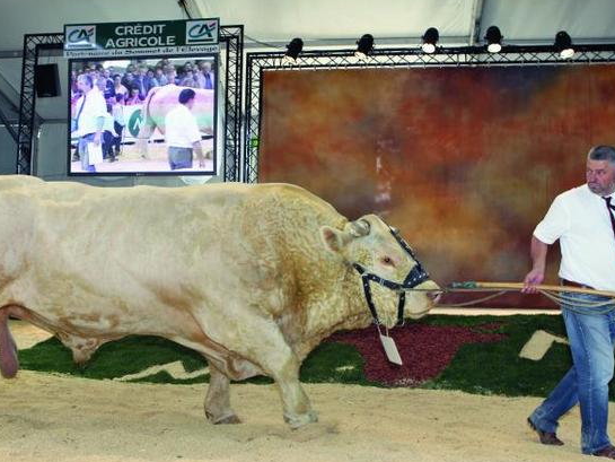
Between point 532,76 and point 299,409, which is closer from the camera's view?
point 299,409

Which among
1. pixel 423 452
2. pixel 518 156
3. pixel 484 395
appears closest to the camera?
pixel 423 452

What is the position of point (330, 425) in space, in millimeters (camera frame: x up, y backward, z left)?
(-1226, -4512, -141)

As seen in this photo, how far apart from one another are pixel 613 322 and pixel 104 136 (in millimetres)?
8058

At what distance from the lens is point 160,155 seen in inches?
403

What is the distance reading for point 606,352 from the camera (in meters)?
3.98

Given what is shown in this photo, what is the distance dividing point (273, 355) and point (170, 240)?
0.92 meters

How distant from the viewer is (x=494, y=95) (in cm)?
1006

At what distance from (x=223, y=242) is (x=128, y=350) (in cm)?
381

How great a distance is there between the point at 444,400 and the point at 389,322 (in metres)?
2.08

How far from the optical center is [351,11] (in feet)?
41.7

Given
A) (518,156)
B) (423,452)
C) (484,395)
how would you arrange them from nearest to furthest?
(423,452) < (484,395) < (518,156)

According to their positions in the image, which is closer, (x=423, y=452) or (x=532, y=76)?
(x=423, y=452)

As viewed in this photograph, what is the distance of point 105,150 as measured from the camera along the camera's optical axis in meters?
10.3

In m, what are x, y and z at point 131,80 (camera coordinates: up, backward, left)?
(2.22, -10.42, 2.61)

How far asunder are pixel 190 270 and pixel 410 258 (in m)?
1.31

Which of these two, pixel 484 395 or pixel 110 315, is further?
pixel 484 395

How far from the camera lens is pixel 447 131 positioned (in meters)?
10.1

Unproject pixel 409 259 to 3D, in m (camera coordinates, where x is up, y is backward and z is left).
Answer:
(-0.17, -4.29, -0.61)

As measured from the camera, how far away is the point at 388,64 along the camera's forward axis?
997 centimetres

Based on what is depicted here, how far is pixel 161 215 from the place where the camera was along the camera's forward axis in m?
4.30

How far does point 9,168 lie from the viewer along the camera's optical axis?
17529mm

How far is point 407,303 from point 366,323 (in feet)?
1.16
